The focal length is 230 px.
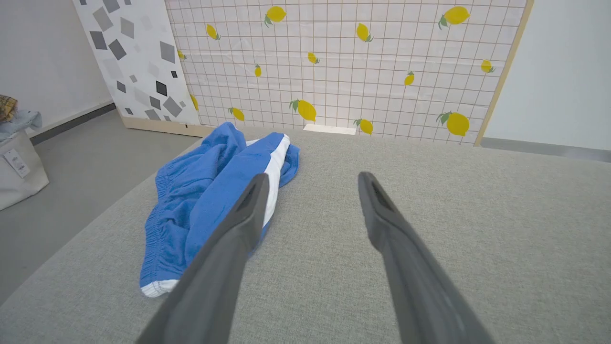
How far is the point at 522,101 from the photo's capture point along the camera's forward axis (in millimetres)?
915

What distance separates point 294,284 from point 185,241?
0.117m

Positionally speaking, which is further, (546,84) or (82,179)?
(82,179)

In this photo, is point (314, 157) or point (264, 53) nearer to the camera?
point (314, 157)

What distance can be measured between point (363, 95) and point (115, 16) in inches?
44.51

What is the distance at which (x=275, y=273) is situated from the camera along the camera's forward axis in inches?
9.19

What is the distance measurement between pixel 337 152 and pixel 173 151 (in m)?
1.035

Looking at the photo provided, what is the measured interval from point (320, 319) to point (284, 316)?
0.031 metres

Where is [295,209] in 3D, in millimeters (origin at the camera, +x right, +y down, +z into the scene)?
(-10, 59, 301)

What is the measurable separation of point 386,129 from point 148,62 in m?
1.123

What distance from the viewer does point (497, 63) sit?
2.404ft

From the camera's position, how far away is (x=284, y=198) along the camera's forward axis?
1.049 ft

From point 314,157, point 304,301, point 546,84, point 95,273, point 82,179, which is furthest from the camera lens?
point 82,179

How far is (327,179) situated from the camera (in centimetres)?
35.0

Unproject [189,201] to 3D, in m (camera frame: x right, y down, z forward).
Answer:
(-0.130, 0.044, 0.268)

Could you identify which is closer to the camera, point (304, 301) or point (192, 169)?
point (304, 301)

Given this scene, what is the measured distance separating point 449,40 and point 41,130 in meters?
2.057

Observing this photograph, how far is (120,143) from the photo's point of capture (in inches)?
50.49

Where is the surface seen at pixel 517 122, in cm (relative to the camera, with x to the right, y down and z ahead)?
(90.9, -17.3, 96.1)

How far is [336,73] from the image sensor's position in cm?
89.4

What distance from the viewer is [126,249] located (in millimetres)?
272

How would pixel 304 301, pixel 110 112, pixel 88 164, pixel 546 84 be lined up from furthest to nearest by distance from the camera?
pixel 110 112 → pixel 88 164 → pixel 546 84 → pixel 304 301

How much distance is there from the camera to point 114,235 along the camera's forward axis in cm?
29.2
